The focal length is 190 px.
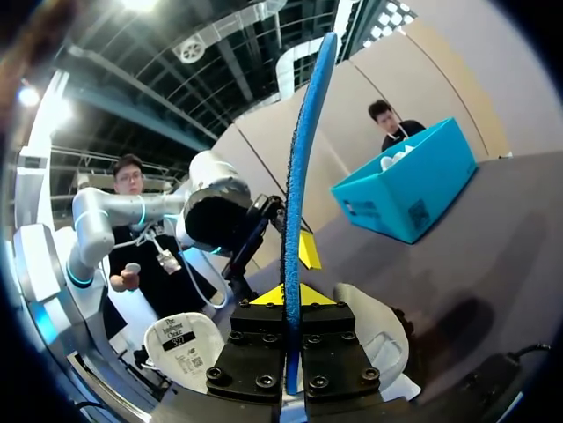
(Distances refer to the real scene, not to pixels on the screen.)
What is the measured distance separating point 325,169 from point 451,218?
1.531 metres

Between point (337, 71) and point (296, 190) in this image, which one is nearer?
point (296, 190)

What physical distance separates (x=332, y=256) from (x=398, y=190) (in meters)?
0.271

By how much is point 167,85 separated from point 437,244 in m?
5.137

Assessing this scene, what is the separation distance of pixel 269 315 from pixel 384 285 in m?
0.240

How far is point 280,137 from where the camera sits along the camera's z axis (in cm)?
162.6

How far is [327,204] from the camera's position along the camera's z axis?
5.553ft

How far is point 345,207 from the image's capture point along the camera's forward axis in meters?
0.579

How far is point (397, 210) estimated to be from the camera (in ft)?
0.915

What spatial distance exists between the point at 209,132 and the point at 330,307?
6625mm

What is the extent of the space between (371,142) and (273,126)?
969mm

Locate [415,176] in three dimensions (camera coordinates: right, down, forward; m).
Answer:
(0.212, -0.070, 0.268)

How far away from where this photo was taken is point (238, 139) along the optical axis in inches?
62.22

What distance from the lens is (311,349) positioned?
0.059 meters

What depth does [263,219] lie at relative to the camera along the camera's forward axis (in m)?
0.236

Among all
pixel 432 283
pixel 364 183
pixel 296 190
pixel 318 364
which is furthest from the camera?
pixel 364 183

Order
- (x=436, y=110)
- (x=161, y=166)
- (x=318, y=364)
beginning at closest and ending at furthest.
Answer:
(x=318, y=364) → (x=436, y=110) → (x=161, y=166)

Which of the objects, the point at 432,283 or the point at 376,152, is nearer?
the point at 432,283

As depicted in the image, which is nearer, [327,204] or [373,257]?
[373,257]

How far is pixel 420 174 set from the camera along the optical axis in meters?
0.268

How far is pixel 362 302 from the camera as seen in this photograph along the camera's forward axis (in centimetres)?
10.7

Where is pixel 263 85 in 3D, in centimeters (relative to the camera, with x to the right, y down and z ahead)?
(-93.2, -398.6, 459.0)

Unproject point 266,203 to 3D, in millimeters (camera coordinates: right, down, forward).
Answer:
(-35, -17, 233)
